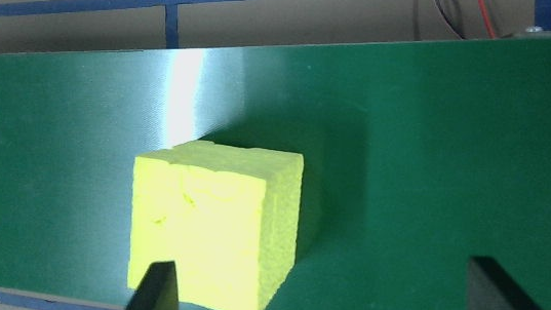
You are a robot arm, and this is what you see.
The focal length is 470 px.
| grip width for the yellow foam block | 7.9 cm. |
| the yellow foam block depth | 20.2 cm. |
